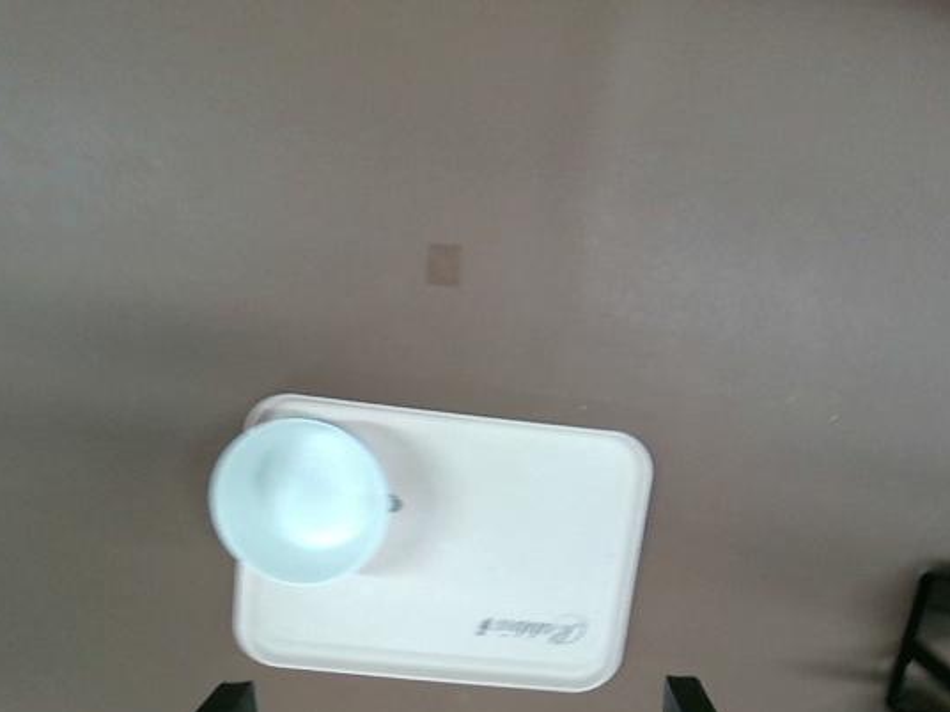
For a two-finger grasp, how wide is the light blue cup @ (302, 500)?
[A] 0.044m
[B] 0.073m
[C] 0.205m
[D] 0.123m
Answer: [D]
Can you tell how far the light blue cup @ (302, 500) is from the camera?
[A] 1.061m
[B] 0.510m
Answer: [B]
